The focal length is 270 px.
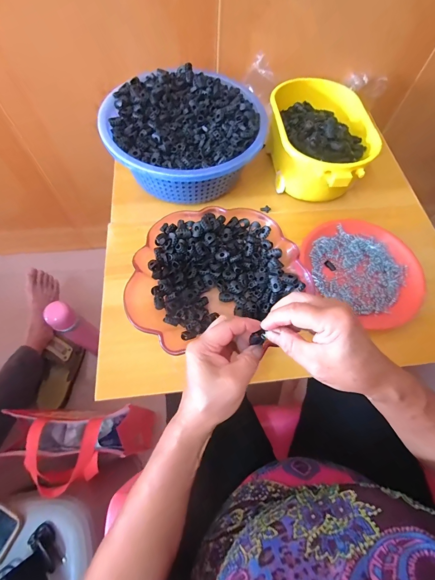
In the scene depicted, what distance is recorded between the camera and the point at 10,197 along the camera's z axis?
0.766 m

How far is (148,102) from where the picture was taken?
1.534 ft

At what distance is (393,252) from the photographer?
1.499ft

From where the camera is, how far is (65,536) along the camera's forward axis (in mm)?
454

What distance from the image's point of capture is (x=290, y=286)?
1.302ft

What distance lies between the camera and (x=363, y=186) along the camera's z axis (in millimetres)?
535

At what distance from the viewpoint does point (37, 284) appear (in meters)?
0.801

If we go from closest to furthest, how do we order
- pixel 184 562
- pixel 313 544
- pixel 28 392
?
1. pixel 313 544
2. pixel 184 562
3. pixel 28 392

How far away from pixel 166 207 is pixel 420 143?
4.369ft

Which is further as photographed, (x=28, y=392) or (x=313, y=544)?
(x=28, y=392)

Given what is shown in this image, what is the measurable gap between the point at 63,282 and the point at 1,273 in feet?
2.080

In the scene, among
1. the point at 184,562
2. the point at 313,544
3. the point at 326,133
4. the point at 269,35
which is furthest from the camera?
the point at 269,35

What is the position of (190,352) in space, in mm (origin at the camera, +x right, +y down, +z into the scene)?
(-26, 61, 265)

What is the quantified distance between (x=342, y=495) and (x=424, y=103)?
152.6 centimetres

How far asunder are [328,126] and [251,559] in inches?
22.71

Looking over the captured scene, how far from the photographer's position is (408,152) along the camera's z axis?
1.301 m

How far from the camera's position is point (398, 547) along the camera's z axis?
0.197m

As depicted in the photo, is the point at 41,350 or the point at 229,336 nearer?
the point at 229,336

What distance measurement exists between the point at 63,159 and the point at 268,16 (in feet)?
1.764

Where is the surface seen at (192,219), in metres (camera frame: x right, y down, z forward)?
(-0.039, -0.111, 0.429)

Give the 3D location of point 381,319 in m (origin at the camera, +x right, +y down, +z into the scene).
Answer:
(0.247, 0.044, 0.413)

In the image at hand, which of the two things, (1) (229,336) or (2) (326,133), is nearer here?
(1) (229,336)

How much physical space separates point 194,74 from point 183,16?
0.091m
